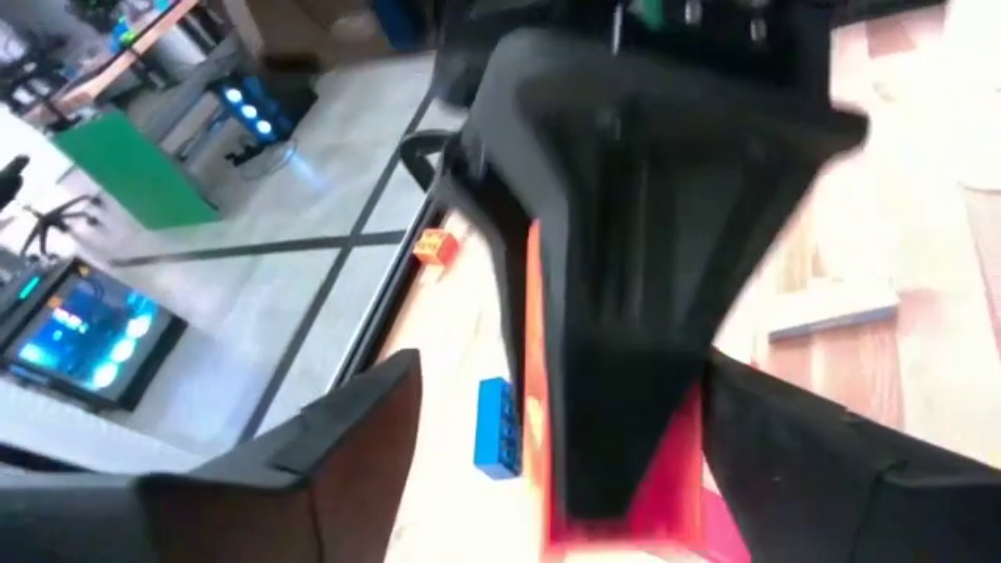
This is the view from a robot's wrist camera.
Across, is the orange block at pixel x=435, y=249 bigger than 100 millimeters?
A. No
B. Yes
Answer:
A
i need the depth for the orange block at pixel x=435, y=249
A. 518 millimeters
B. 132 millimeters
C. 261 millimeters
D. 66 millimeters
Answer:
A
